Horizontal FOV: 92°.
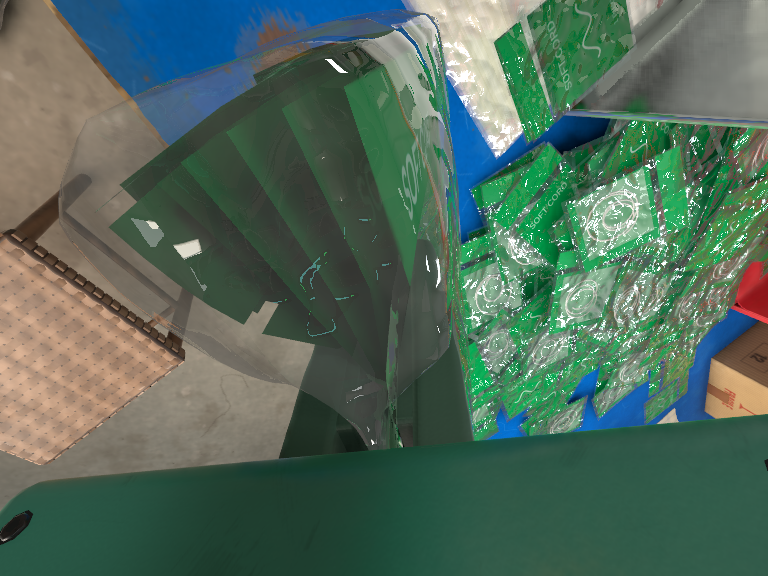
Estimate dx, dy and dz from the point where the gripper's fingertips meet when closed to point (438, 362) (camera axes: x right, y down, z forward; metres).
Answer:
(0.006, 0.031, -0.070)

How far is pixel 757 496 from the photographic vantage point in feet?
0.12

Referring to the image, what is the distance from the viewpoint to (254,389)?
4.386 feet

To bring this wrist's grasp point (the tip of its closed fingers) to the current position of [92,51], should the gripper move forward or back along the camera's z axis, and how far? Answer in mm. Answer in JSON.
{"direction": "forward", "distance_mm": 136}

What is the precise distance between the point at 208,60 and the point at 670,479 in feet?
1.27

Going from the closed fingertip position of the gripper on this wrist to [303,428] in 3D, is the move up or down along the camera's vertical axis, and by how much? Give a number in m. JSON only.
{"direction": "down", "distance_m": 0.042}

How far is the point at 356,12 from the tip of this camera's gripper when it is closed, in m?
0.30

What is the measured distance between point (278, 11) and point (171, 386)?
121.2 centimetres

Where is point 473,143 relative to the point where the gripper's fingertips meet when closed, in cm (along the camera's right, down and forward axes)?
(10.1, -15.5, 29.4)

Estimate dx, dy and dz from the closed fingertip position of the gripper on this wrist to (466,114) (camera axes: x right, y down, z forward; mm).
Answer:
(88, -180, 274)

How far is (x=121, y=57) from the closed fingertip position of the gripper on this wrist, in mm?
302

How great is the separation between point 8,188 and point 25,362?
0.48 meters

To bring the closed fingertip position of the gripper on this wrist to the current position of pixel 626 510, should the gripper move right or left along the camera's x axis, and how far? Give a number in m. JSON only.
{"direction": "right", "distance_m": 0.019}

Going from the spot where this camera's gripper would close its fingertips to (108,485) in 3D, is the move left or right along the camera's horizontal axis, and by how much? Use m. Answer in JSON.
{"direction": "left", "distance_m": 0.045}

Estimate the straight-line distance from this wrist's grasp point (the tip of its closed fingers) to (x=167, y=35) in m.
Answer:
0.29

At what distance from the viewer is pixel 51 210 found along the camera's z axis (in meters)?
0.68

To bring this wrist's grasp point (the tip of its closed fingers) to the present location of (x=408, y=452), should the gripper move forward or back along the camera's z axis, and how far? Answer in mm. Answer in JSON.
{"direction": "back", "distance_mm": 97}

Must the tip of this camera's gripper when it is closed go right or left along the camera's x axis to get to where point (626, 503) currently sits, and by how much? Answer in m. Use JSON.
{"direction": "right", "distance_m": 0.019}

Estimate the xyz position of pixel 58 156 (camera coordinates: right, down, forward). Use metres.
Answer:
(-0.747, -0.302, 0.852)

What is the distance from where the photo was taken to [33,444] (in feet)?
2.28
